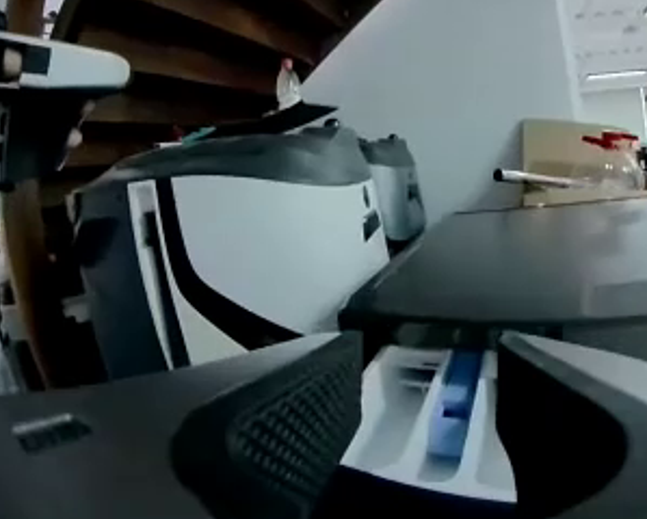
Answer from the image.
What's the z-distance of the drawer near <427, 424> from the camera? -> 234 millimeters
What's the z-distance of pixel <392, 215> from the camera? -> 1207 millimeters
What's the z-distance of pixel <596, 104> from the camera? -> 3567 millimeters
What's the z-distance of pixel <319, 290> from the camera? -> 569 millimeters
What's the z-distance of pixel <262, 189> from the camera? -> 524 millimeters
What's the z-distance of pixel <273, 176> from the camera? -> 524 millimeters
